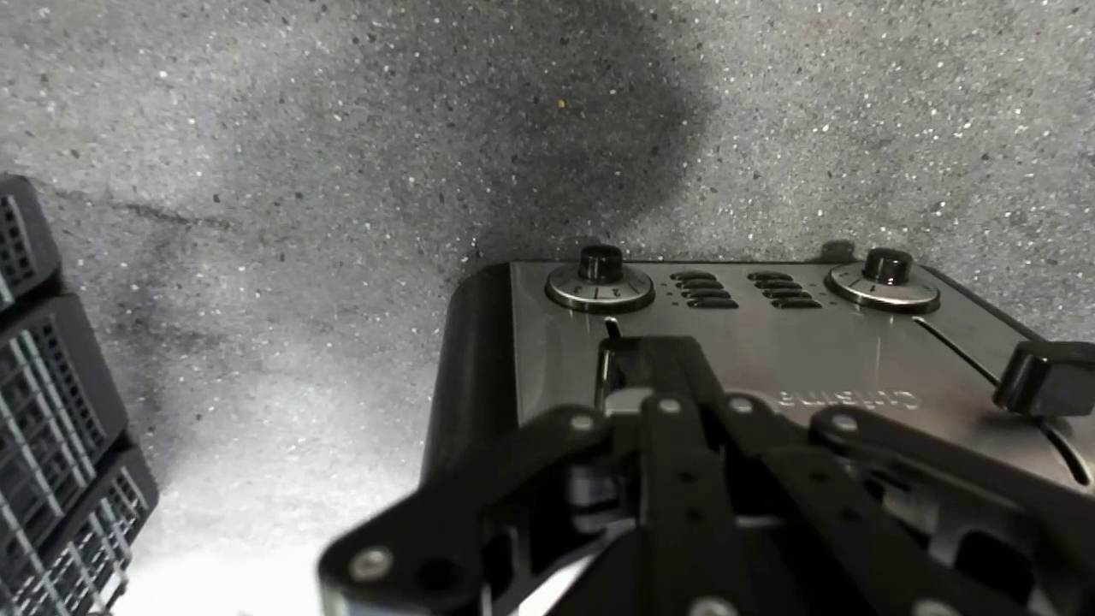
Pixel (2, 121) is 0 cm above the countertop.
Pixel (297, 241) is 0 cm above the countertop.
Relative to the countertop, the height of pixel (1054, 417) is 15 cm.
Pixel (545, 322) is 8 cm above the countertop.
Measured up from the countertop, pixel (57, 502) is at 7 cm.
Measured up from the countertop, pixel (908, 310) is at 7 cm.
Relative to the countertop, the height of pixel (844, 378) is 12 cm.
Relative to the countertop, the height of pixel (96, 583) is 7 cm.
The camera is 31 cm above the countertop.
